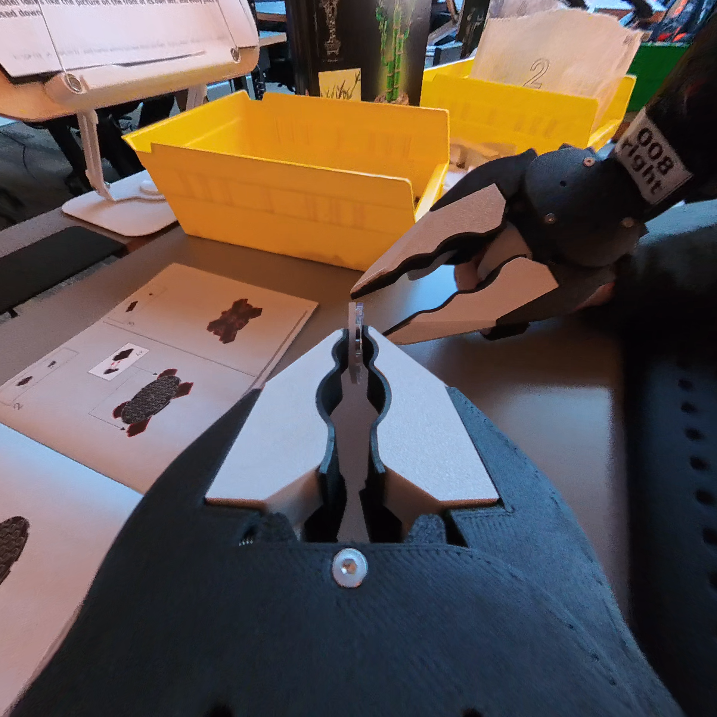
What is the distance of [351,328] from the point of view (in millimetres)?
139

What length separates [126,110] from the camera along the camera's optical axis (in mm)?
1375

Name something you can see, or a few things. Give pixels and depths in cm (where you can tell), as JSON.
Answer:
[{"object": "yellow bin", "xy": [286, 186], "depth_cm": 27.1}, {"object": "white document stand", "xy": [149, 77], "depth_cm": 29.4}, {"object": "printed instruction sheet", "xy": [163, 365], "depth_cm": 24.3}, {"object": "thin clear studded plate", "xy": [356, 342]}]

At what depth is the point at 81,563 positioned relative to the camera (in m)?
0.155

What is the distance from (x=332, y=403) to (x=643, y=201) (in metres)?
0.199

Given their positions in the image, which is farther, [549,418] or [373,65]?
[373,65]

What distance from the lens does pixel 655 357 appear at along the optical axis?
232 mm

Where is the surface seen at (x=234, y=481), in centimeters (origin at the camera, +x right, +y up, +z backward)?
(-2.8, -2.8, -6.8)

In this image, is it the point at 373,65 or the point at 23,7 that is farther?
the point at 373,65

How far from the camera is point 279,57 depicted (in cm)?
222.2

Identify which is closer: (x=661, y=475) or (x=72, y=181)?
(x=661, y=475)

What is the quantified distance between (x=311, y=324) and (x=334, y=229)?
9.7 centimetres

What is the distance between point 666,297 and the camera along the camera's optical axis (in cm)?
24.1

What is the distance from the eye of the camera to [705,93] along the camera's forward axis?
112 mm

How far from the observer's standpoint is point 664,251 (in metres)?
0.230

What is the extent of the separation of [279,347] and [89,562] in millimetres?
170

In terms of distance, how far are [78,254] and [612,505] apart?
53.9cm

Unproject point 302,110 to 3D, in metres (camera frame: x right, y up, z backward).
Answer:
(-0.074, 0.329, -0.400)
